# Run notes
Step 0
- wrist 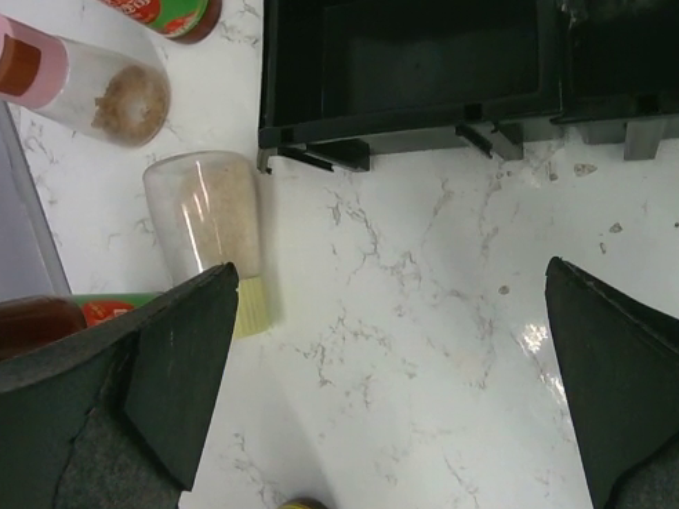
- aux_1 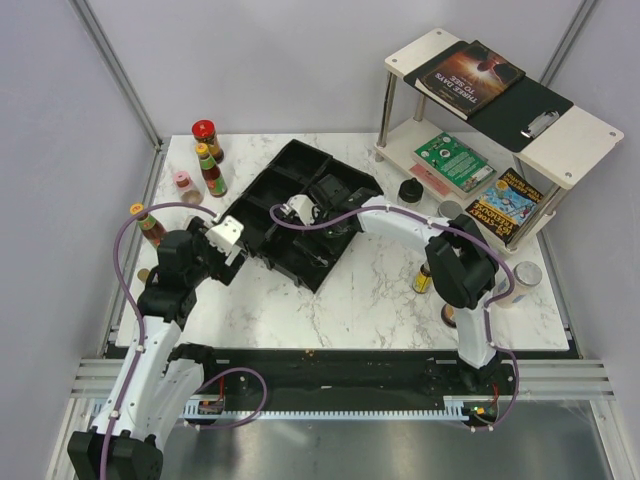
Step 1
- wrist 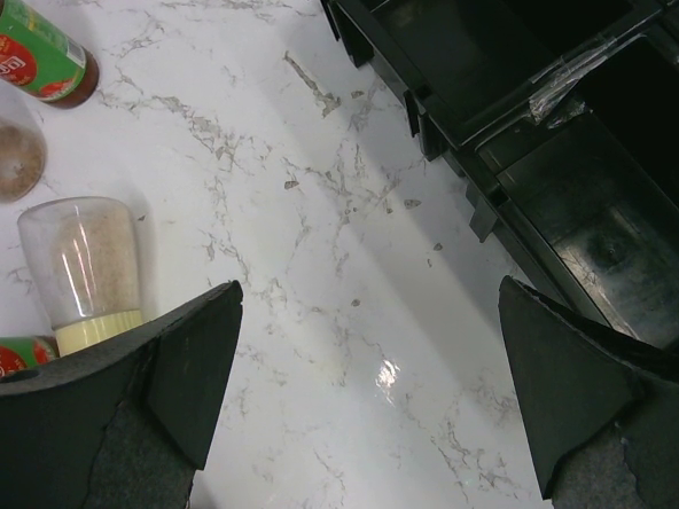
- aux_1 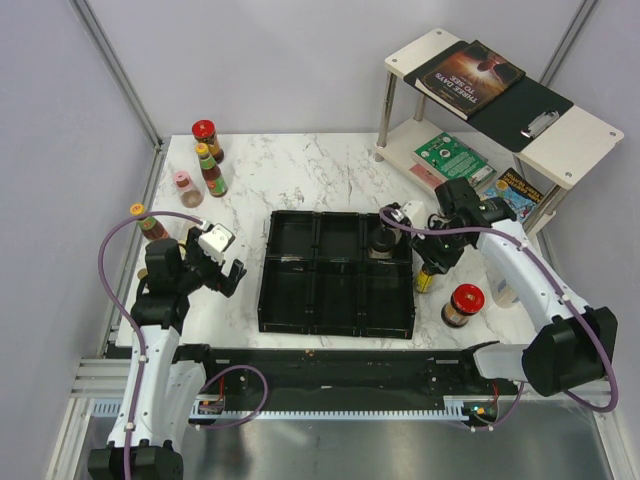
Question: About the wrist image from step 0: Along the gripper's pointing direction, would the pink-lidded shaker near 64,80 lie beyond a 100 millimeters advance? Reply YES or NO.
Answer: YES

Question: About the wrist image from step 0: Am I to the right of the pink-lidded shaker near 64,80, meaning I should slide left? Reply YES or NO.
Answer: YES

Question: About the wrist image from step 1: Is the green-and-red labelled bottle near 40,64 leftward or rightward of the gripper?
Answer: left

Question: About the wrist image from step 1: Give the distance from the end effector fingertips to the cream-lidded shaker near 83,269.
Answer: 218 millimeters

